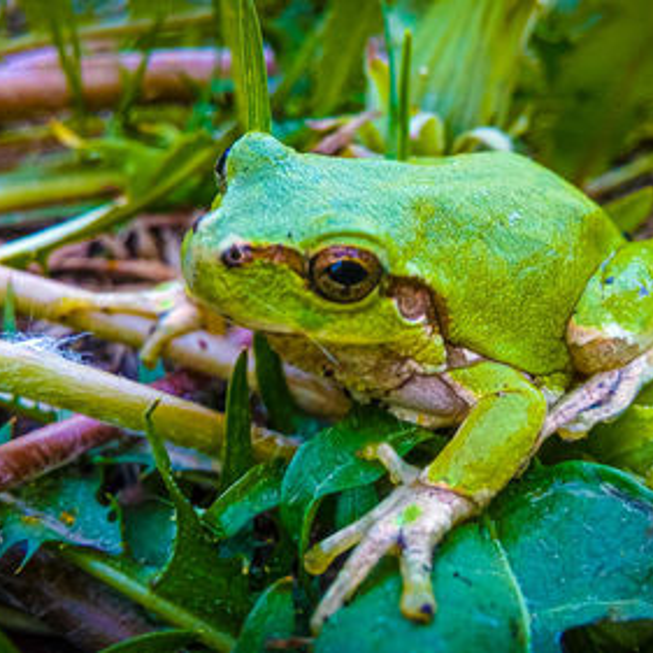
- What depth would a depth sensor at the camera report for the reddish stalk seen at (29, 300)? No need to be exact.
- approx. 7 centimetres
- What depth would a depth sensor at the camera report for the green tree frog? No need to be exact.
- approx. 6 centimetres
- What depth would a depth sensor at the camera report for the point at (191, 38)? No need to be exact.
- approx. 10 centimetres
- What depth would a depth sensor at the camera report for the point at (463, 214)? No need to be exact.
- approx. 6 centimetres
